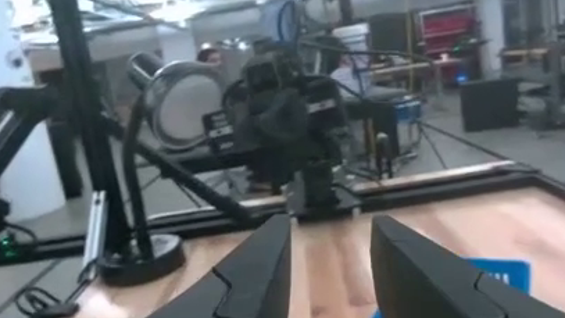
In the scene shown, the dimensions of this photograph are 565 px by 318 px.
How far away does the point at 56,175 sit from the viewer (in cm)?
421.5

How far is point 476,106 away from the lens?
4.386 m

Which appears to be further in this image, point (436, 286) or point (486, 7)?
point (486, 7)

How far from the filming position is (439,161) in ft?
12.144

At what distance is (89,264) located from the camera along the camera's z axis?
0.689 meters

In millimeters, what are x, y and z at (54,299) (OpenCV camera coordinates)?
(-312, 192, 623)

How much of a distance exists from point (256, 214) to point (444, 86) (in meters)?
4.321

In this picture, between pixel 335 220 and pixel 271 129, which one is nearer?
pixel 271 129

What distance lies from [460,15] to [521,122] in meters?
1.240

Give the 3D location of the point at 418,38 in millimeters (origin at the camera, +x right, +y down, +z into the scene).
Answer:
(1402, -1244, 4606)

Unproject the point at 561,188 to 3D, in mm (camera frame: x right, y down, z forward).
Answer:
(435, 45, 692)

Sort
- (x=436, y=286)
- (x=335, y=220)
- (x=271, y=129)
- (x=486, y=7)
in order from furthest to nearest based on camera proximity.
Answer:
(x=486, y=7)
(x=335, y=220)
(x=271, y=129)
(x=436, y=286)

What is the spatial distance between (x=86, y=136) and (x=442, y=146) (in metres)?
3.793

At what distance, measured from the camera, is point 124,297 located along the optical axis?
1.978ft

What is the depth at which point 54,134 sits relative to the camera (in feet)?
14.813

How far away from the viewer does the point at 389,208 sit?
76.8 centimetres

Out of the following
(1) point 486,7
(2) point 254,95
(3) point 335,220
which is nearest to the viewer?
(2) point 254,95

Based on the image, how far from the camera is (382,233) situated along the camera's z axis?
0.095m

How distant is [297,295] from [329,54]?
24.71 inches

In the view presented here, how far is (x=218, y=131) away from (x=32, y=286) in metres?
0.351

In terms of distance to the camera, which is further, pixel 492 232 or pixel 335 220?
pixel 335 220

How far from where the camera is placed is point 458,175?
831 mm

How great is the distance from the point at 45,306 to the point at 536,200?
73.0cm
